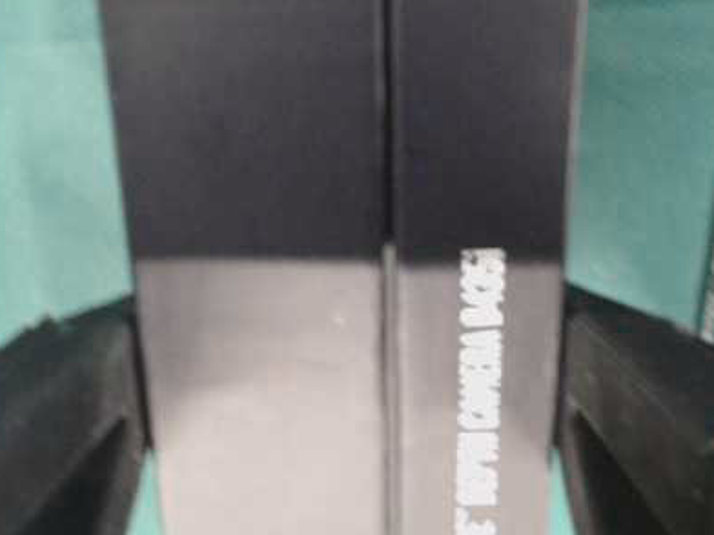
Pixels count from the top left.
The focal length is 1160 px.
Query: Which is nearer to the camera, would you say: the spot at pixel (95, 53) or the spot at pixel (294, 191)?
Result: The spot at pixel (294, 191) is closer.
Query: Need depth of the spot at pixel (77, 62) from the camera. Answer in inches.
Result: I'd say 8.5 inches.
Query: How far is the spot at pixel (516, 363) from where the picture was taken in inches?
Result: About 5.7 inches from the camera.
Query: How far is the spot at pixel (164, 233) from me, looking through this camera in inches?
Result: Around 5.4 inches.
